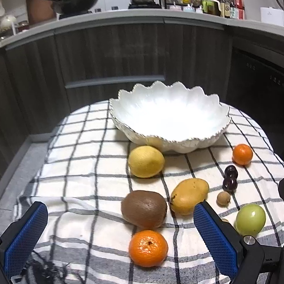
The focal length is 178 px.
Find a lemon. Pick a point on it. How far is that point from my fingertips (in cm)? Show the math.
Where the fingertips would meet: pixel (120, 199), depth ≈ 13.1 cm
Lemon: pixel (146, 162), depth ≈ 28.1 cm
Forward = object depth − fingertip depth = 28.1 − 13.1 = 15.0 cm
Right of the fingertips ≈ 4.1 cm
Down from the fingertips ≈ -2.0 cm
Straight-line distance = √(forward² + right² + down²) = √(15.0² + 4.1² + (-2.0)²) = 15.7 cm
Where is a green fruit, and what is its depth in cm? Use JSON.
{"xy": [250, 219], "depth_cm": 17.7}
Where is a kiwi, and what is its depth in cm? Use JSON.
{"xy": [144, 209], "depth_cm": 21.0}
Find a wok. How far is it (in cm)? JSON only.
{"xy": [76, 2], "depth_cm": 77.3}
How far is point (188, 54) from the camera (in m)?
0.82
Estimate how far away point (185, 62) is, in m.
0.86
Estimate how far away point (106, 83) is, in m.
0.96
